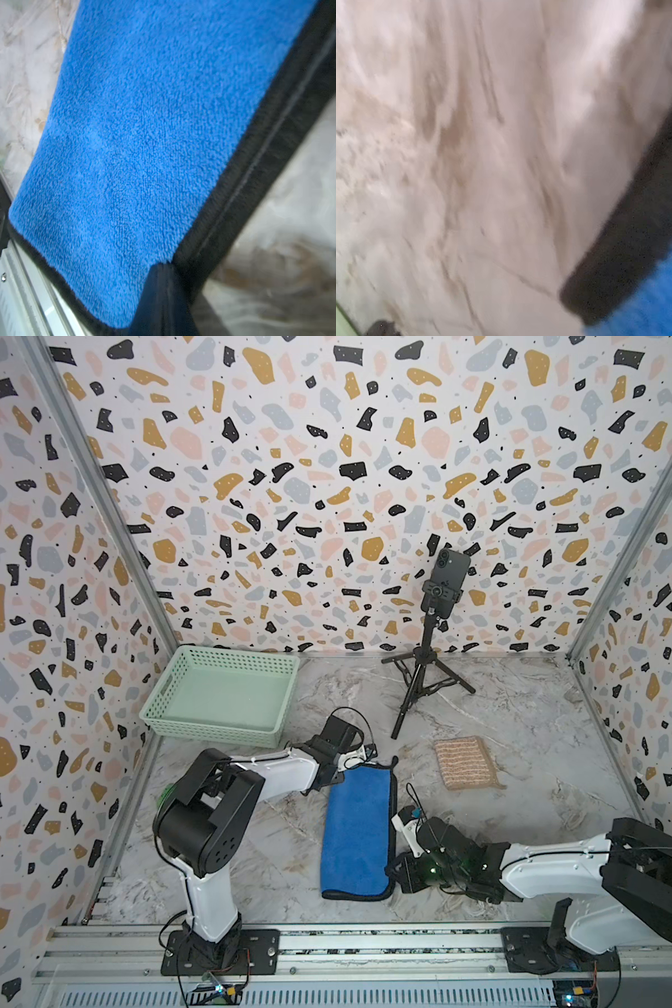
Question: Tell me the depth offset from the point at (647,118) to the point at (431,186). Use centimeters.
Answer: 5.0

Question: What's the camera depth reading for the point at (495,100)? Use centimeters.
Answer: 9.5

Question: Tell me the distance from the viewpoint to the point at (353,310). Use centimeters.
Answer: 19.6

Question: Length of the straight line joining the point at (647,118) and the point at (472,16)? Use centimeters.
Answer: 5.1

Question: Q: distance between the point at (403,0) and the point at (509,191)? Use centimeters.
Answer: 6.3

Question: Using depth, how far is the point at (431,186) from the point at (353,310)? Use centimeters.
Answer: 11.3

